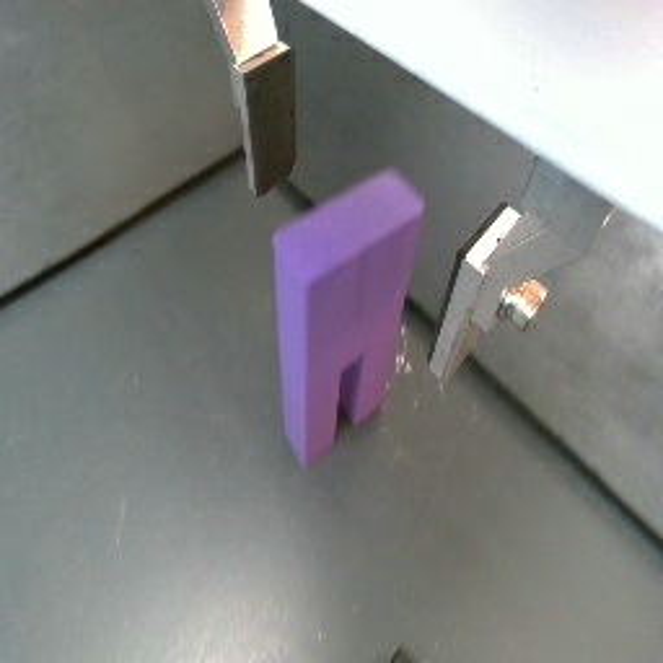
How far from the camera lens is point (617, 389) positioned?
19.1 cm

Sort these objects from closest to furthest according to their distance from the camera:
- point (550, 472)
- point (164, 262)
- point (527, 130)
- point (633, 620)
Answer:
point (527, 130) → point (633, 620) → point (550, 472) → point (164, 262)

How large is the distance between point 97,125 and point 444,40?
25.7 centimetres

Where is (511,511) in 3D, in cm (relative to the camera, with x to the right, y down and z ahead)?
(9.1, 6.4, 19.5)

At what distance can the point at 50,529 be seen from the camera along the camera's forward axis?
18.3 centimetres

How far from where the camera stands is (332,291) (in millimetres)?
135

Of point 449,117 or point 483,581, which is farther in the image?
point 449,117

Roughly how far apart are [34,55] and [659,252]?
344mm

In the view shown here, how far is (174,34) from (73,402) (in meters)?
0.20

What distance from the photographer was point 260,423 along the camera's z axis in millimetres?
212

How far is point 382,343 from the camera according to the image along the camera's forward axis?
0.588ft

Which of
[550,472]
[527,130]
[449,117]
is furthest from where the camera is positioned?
[449,117]

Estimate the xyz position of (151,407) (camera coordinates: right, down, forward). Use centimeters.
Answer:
(-9.1, 2.9, 21.4)

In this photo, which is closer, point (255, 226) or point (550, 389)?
point (550, 389)

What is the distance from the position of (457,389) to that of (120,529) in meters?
0.18

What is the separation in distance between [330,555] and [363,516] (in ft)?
0.07

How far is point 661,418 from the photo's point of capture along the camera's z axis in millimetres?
183

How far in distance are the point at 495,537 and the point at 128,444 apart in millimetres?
183

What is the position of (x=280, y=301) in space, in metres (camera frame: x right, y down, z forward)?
(-0.015, -0.009, 0.144)

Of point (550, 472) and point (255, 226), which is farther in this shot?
point (255, 226)

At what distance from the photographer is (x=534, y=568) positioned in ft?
0.60

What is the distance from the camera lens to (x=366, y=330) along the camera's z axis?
0.16 meters

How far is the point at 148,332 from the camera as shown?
237mm
